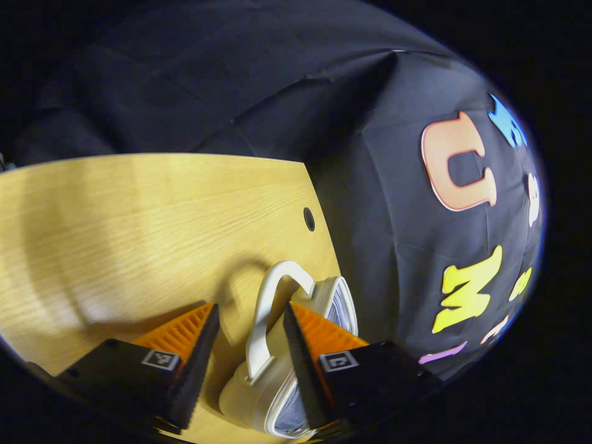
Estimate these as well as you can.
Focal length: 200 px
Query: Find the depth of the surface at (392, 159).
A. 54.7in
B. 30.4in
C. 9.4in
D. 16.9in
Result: D
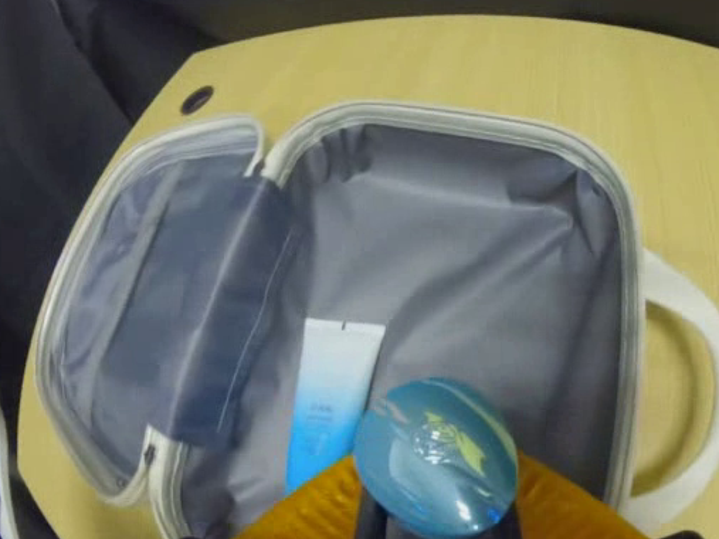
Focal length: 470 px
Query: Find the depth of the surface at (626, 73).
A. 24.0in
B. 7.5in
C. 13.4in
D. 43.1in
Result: C
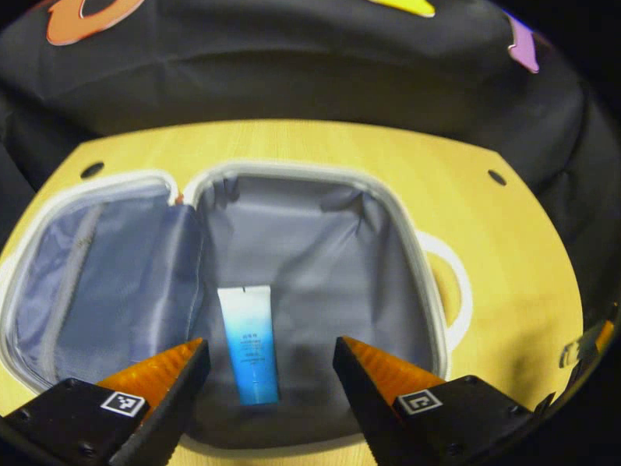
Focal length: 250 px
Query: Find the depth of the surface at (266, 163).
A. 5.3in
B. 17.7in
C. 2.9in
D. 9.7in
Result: D
